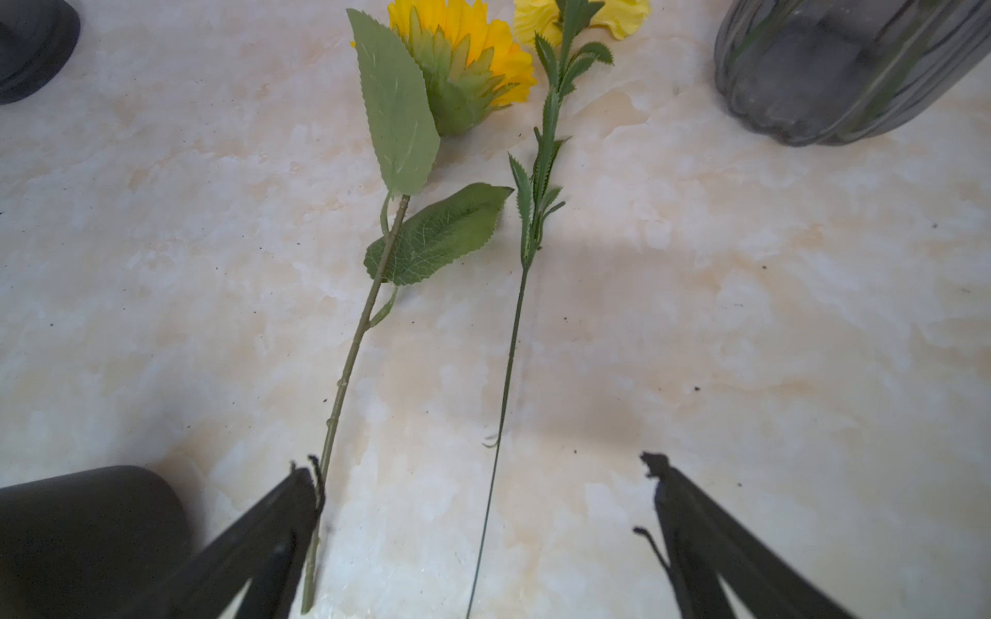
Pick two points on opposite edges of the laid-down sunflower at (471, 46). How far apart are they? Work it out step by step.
Actual size ≈ 4.8 cm
Edge pixels: (422, 69), (510, 30)
Size in pixels = √((510 − 422)² + (69 − 30)²) = 96 px
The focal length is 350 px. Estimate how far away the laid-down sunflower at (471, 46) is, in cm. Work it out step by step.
Distance from the camera = focal length × actual size ÷ size in pixels = 350 × 4.8 ÷ 96 = 17.5 cm
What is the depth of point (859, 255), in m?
0.173
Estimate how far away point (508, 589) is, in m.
0.159
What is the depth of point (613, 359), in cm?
17.8
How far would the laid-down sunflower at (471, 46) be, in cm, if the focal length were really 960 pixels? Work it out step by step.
Distance from the camera = focal length × actual size ÷ size in pixels = 960 × 4.8 ÷ 96 = 48.0 cm
